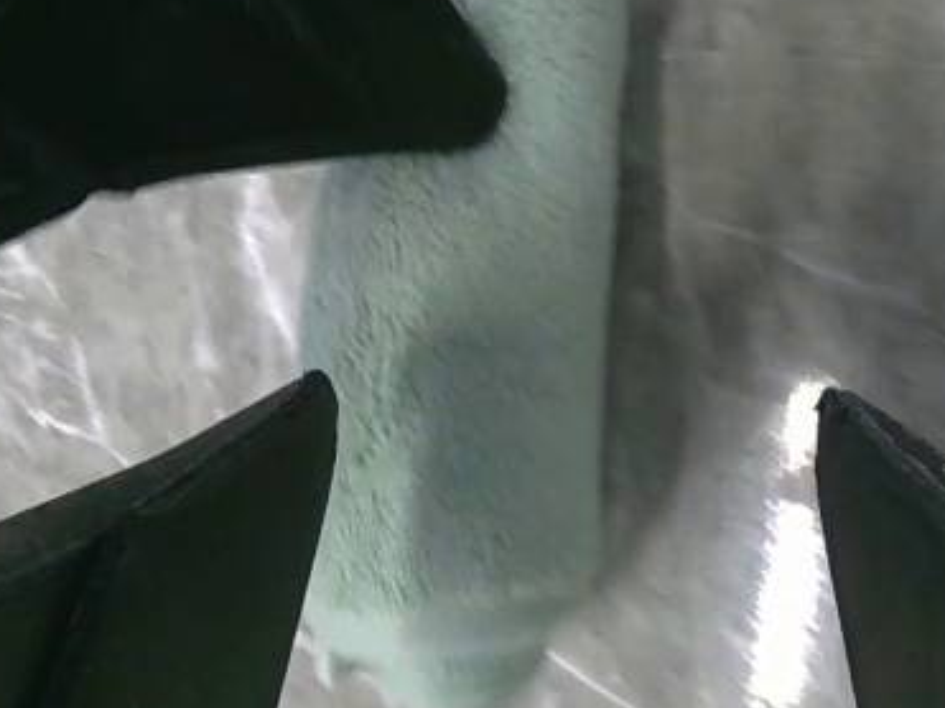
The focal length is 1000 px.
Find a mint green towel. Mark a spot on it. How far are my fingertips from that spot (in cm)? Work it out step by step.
Where the fingertips would meet: at (573, 410), depth ≈ 14.9 cm
Mint green towel: at (459, 271), depth ≈ 17.1 cm
Forward = object depth - fingertip depth = 17.1 - 14.9 = 2.2 cm
Right of the fingertips ≈ -2.0 cm
Down from the fingertips ≈ -2.1 cm
Straight-line distance = √(forward² + right² + down²) = √(2.2² + (-2.0)² + (-2.1)²) = 3.6 cm
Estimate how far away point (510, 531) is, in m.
0.169
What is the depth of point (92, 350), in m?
0.269
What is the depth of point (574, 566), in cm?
17.6
